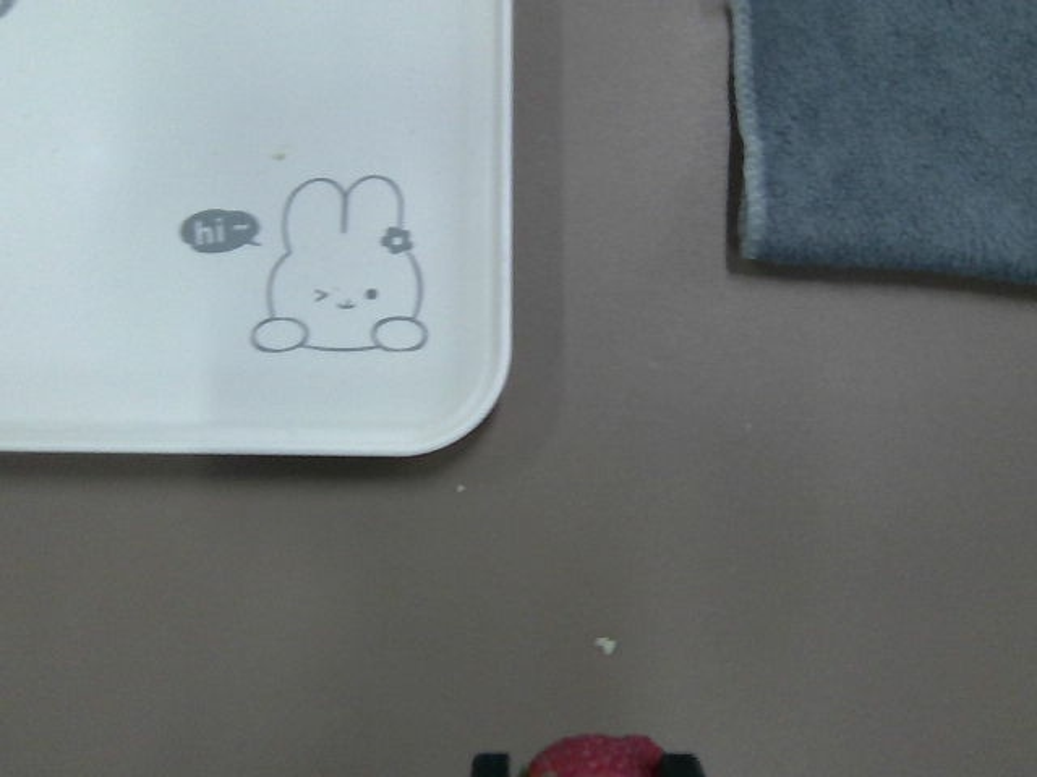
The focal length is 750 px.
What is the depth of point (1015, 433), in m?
0.235
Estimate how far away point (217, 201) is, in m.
0.267
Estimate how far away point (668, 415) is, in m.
0.244
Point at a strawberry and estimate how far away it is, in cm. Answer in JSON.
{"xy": [588, 753], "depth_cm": 15.4}
